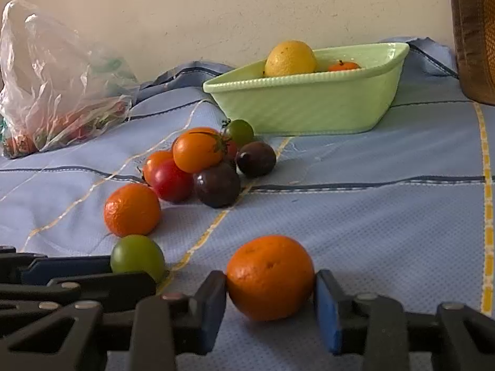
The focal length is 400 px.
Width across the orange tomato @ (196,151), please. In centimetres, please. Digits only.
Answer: 3.6
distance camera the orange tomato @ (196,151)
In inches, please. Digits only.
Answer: 10.0
